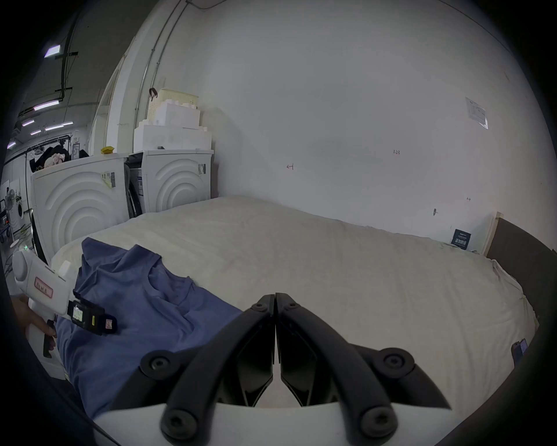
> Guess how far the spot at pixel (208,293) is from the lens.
The camera is 0.308 m from the spot at pixel (208,293).
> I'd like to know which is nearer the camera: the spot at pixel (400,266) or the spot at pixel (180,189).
The spot at pixel (400,266) is in front.
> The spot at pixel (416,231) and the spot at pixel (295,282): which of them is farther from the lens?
The spot at pixel (416,231).
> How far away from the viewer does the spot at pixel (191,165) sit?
That's 0.969 m.
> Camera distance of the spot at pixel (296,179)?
1.040 m, roughly.
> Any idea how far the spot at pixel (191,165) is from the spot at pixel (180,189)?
Roughly 0.178 m.
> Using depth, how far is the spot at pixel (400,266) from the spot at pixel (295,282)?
It comes to 0.392 m.
